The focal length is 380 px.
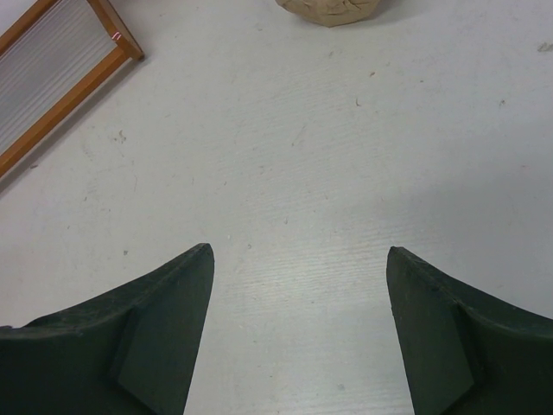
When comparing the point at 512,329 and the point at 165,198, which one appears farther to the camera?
the point at 165,198

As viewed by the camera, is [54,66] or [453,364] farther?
[54,66]

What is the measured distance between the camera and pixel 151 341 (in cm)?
9.3

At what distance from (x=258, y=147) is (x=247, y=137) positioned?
0.056 ft

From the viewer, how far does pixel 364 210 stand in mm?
289

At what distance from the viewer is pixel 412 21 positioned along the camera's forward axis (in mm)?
313

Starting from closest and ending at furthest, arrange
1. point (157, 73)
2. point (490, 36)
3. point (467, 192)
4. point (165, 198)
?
point (467, 192) → point (490, 36) → point (165, 198) → point (157, 73)

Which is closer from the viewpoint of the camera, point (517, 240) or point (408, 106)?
point (517, 240)

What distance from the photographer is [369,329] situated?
0.870 ft

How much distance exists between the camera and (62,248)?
40.4 centimetres

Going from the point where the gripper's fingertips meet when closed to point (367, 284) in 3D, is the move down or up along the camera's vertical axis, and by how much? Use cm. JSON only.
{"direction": "down", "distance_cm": 3.9}

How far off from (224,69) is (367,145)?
174mm

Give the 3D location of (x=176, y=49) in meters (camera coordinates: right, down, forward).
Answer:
(-0.108, -0.171, 0.415)

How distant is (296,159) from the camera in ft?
1.061

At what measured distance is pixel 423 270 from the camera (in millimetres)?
110

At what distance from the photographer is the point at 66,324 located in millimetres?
74

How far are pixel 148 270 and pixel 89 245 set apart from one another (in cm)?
8.1

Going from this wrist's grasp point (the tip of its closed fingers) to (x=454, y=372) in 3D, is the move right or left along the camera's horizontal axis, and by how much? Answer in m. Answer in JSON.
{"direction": "right", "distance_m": 0.030}

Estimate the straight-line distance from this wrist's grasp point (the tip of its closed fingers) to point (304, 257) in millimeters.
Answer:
151

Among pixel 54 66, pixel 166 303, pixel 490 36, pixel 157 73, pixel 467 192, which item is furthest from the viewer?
pixel 54 66

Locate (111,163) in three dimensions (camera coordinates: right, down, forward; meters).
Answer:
(-0.172, -0.046, 0.408)

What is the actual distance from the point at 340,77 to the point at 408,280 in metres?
0.254

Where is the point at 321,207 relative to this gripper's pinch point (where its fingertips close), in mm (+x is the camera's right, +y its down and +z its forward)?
(28, -18, 154)

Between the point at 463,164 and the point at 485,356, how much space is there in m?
0.233

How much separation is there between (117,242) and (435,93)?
1.048 feet

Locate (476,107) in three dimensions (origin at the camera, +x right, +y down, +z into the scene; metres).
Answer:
(0.153, -0.076, 0.273)

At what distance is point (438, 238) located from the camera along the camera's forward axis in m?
0.262
